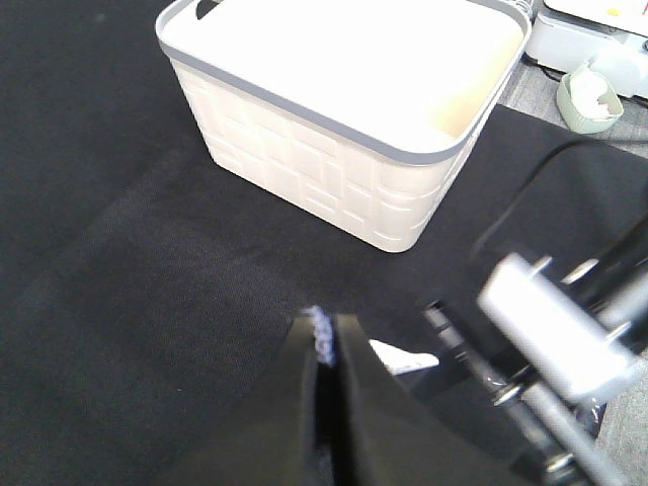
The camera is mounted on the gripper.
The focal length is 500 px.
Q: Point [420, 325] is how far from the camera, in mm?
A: 560 millimeters.
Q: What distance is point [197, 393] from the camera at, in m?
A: 0.526 meters.
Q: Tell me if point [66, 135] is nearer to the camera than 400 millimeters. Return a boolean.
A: False
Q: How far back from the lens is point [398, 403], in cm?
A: 8.0 centimeters.
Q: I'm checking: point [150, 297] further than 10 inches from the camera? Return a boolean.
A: True
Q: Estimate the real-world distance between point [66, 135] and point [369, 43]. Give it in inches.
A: 17.7 inches.
